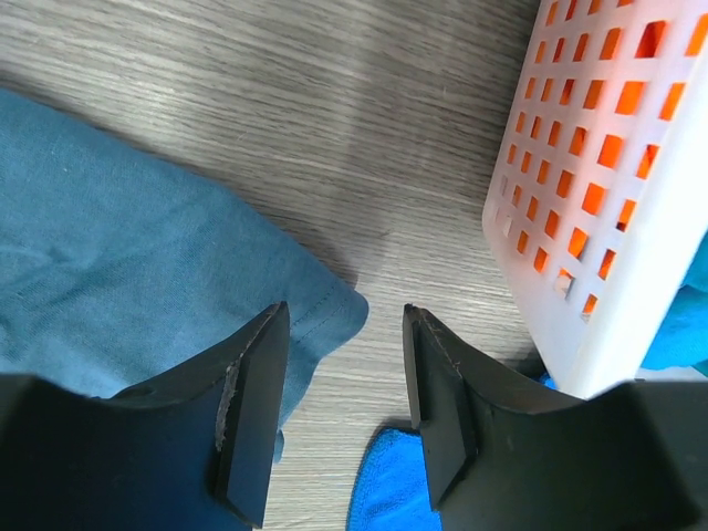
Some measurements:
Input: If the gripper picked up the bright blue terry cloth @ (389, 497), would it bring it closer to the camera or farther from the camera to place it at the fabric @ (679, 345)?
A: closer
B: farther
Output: A: closer
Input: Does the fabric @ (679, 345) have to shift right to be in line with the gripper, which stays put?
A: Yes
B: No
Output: B: No
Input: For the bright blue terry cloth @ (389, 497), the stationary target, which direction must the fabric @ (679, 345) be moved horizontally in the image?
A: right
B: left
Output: B: left
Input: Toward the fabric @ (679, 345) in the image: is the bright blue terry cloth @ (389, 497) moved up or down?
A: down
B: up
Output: B: up
